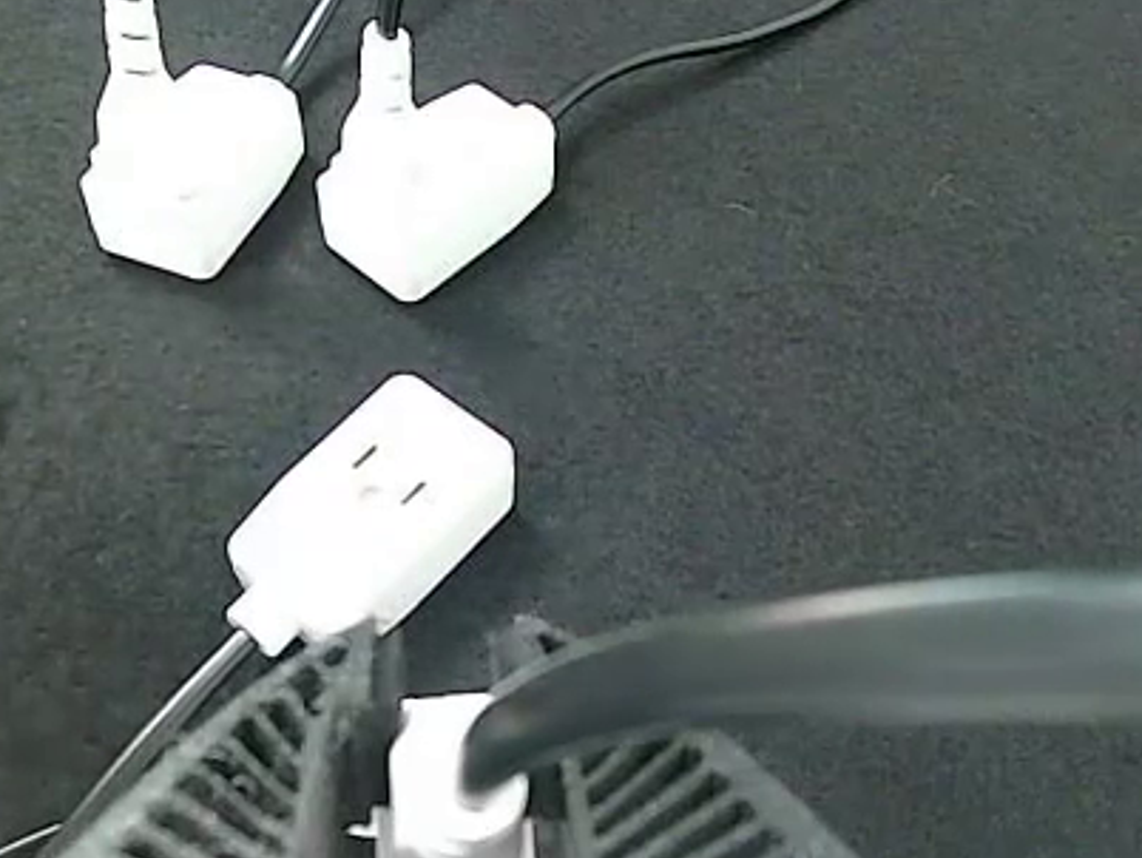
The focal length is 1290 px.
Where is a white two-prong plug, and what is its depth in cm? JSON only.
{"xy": [453, 853], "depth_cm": 11.1}
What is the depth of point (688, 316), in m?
0.272
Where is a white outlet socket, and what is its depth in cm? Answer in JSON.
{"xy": [379, 501], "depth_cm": 22.4}
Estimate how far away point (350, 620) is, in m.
0.215
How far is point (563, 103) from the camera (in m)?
0.305
